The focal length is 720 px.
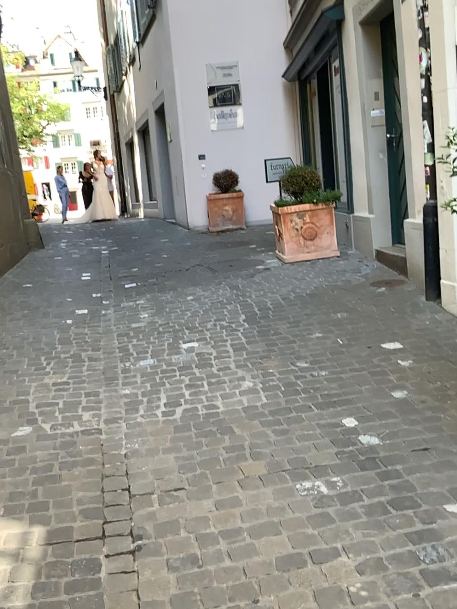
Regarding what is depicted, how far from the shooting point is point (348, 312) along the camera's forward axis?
5.02 m

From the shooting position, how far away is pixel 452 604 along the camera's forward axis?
2.02 metres

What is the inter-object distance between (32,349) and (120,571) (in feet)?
8.90

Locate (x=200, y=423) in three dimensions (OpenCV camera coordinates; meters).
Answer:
(-0.13, 0.56, 3.39)

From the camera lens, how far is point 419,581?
2.13m

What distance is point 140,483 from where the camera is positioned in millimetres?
2871

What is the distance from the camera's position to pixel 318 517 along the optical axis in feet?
8.23

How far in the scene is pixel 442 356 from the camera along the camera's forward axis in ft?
13.0

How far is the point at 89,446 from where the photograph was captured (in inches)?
128

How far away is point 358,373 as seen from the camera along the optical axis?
384 centimetres

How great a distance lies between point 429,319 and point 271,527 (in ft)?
8.38

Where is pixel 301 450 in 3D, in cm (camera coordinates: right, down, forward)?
(30, 61, 302)

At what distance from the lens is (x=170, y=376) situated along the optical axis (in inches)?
160

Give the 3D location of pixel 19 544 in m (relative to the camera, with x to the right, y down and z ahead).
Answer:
(-0.73, 0.83, 2.48)
